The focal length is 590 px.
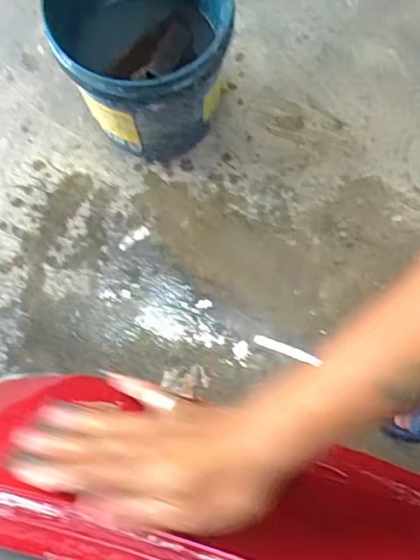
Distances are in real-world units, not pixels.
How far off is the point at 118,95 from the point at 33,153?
393 millimetres

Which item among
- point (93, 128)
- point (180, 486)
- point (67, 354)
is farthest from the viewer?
point (93, 128)

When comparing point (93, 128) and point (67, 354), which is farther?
point (93, 128)

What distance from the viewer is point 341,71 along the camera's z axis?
135.2 centimetres

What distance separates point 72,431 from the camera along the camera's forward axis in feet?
1.466

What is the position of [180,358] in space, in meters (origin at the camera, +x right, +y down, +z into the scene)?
(-0.059, 0.159, 1.188)

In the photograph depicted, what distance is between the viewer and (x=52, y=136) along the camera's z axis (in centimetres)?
134.0

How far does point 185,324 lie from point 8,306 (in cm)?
36.4

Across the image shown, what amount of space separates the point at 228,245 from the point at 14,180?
0.486m

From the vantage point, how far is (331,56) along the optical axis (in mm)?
1363

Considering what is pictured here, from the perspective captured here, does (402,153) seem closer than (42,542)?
No

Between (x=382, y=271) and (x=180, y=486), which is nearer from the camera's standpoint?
(x=180, y=486)

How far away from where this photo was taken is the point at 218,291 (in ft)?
4.016

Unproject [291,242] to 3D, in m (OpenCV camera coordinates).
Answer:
(0.172, -0.076, 1.241)

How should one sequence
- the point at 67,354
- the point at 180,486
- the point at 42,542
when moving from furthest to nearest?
the point at 67,354 > the point at 42,542 > the point at 180,486

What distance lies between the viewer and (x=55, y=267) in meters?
1.253

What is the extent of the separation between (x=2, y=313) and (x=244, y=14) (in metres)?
0.860

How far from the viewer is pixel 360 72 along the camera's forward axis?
4.426ft

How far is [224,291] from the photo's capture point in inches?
48.22

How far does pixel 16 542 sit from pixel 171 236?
0.886m

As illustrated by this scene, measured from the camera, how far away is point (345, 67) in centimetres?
135.9

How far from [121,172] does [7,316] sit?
38.6 centimetres

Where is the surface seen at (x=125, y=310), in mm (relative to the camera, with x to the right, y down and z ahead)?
(-173, 64, 1214)
